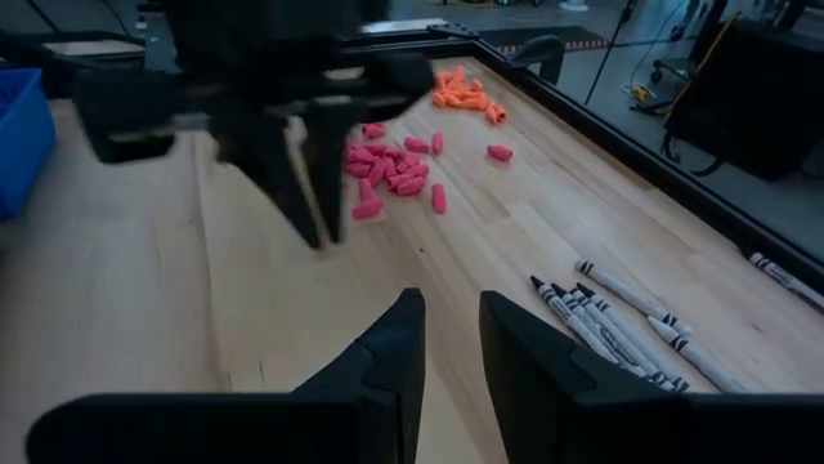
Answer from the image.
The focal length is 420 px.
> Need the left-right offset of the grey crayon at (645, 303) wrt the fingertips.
5.5 inches to the right
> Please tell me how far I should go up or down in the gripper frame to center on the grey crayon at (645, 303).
3.3 inches down
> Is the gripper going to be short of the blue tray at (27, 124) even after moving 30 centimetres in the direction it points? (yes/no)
no
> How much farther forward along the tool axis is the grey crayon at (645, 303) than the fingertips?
5.7 inches
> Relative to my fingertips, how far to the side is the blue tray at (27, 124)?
12.8 inches to the left
